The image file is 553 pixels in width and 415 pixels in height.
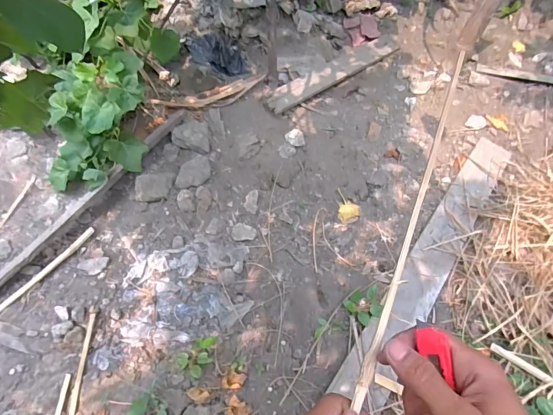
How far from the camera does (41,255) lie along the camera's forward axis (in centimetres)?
96.4

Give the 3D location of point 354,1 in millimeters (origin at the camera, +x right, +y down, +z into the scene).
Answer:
(293, -772, 1373)

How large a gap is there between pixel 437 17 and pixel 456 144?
587 millimetres

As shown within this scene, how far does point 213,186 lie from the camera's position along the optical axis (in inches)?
43.01

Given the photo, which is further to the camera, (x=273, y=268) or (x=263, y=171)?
(x=263, y=171)

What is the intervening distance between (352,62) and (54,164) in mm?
1015

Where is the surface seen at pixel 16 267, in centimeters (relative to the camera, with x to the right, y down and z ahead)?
(-66.4, 15.3, 93.7)

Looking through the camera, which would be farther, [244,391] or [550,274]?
[550,274]

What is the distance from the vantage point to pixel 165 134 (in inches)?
45.16

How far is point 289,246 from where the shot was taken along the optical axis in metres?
1.001

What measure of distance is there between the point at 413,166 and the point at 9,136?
1275mm

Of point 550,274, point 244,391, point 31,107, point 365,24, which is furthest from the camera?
point 365,24

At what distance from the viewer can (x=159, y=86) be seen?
48.65 inches

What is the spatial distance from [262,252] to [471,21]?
3.172 ft

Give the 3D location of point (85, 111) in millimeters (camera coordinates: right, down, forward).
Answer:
(-483, -242, 925)

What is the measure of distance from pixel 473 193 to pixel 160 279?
35.84 inches

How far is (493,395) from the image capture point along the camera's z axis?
0.764ft

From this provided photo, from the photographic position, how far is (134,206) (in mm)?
1083

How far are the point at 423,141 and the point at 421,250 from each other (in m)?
0.391

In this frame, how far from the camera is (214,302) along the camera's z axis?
90.1cm

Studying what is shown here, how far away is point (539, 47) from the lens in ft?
4.367

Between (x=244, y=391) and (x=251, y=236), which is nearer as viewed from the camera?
(x=244, y=391)

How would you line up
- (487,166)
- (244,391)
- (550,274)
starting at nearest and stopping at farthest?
(244,391) → (550,274) → (487,166)
